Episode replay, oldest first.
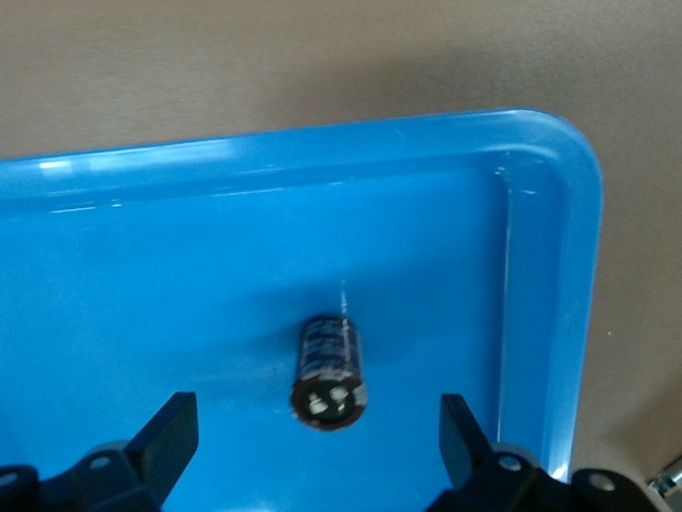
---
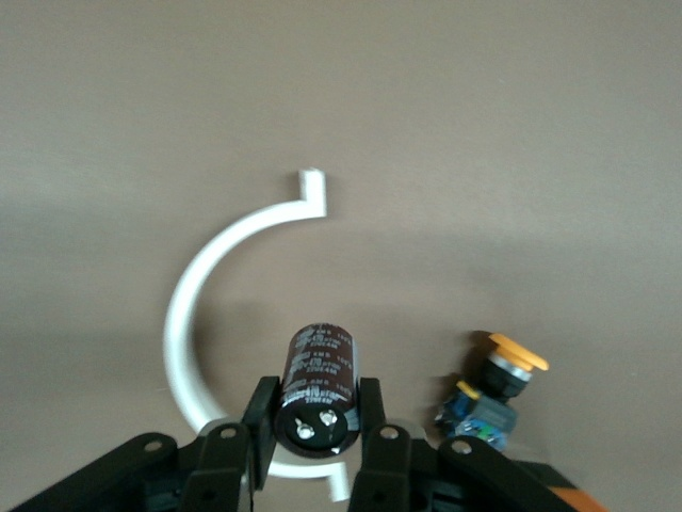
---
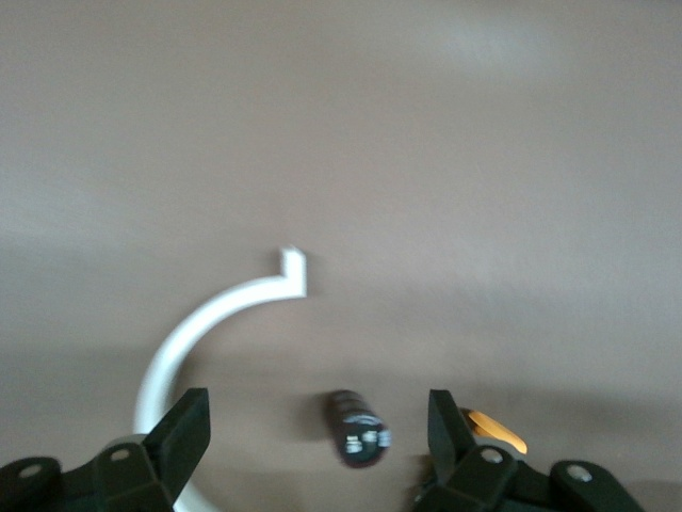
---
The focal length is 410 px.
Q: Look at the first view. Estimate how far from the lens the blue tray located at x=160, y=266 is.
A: Roughly 18.7 cm.
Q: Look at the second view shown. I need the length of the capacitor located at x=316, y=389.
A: Roughly 5.1 cm.
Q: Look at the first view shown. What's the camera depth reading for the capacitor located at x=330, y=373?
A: Roughly 15.6 cm.
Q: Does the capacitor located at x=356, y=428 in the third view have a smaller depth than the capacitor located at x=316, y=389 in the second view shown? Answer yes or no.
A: No.
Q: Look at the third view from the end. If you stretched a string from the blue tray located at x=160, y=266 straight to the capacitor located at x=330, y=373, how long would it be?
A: Roughly 9.3 cm.
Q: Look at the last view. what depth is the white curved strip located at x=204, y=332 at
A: Roughly 22.7 cm.
